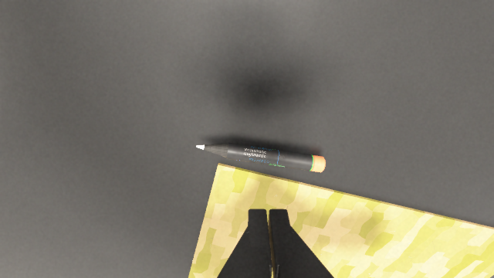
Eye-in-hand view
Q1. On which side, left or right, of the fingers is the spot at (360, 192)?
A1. right

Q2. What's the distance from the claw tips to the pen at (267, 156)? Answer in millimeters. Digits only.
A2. 54

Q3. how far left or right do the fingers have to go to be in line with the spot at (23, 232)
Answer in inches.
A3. left 8.1

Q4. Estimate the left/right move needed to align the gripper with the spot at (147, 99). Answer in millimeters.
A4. left 70

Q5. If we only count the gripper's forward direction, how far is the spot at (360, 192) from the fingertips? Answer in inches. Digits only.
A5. 2.5

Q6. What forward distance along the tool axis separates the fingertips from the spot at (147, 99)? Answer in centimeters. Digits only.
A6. 6.5

